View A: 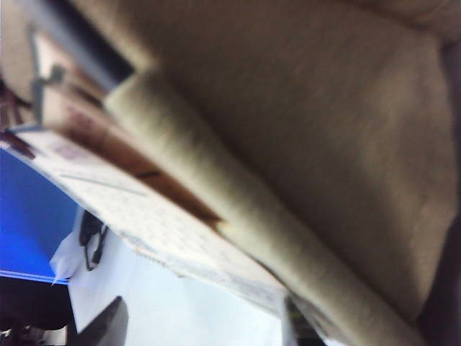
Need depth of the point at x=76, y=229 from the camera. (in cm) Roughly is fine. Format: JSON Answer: {"estimate_cm": 55}
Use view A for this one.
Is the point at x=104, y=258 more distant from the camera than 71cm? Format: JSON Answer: {"estimate": false}
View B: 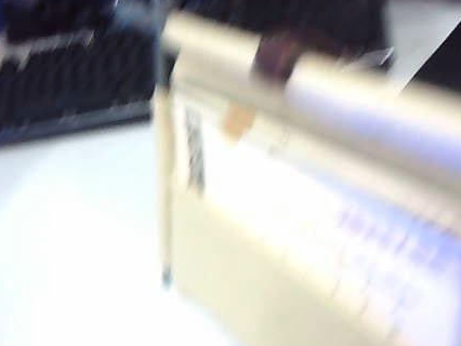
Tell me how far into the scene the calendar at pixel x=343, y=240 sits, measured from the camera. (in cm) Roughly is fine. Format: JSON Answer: {"estimate_cm": 16}
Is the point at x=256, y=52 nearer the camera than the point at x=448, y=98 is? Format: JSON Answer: {"estimate": true}
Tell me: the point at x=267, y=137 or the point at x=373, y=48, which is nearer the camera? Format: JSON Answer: {"estimate": "point at x=267, y=137"}
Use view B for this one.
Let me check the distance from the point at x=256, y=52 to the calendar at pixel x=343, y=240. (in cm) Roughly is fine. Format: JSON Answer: {"estimate_cm": 7}
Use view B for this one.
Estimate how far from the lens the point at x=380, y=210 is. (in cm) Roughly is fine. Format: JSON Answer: {"estimate_cm": 15}
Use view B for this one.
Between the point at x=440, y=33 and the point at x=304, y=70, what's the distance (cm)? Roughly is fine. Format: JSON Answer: {"estimate_cm": 32}
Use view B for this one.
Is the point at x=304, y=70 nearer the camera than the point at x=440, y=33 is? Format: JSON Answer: {"estimate": true}
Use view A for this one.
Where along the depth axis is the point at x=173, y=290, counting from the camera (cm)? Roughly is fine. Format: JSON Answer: {"estimate_cm": 26}
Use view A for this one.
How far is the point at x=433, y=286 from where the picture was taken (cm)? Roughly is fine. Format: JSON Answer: {"estimate_cm": 11}
